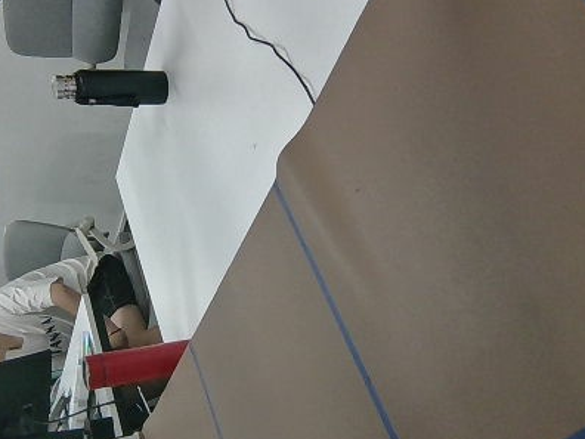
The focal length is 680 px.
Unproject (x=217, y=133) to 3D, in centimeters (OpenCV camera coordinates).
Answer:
(-13.1, -15.1, 119.3)

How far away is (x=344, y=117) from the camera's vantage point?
686 millimetres

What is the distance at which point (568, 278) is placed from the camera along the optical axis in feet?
1.580

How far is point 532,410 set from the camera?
1.695 ft

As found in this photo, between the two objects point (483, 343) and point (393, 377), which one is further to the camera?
point (393, 377)

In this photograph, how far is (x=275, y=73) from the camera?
1.006m

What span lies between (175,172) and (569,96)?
1.005 metres

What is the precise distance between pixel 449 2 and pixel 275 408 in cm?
53.5

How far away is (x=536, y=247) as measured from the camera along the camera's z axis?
1.647 feet

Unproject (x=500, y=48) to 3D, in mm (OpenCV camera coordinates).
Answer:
(150, -125, 514)

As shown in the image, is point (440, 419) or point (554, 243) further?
point (440, 419)

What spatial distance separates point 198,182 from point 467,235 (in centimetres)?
79.2

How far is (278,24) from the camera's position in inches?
38.86

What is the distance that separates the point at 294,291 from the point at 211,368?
0.300m

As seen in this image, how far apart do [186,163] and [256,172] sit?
28.8 centimetres

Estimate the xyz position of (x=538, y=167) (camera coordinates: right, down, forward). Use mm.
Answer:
(170, -36, 495)

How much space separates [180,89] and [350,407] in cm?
79.8

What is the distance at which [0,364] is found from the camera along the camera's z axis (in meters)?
1.909

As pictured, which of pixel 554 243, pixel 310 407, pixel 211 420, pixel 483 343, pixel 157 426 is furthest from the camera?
pixel 157 426

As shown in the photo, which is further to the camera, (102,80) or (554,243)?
(102,80)

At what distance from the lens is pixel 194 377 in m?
1.100

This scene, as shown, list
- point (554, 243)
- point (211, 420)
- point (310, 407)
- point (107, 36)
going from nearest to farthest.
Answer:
point (554, 243) < point (310, 407) < point (211, 420) < point (107, 36)

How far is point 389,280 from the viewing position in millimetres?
647
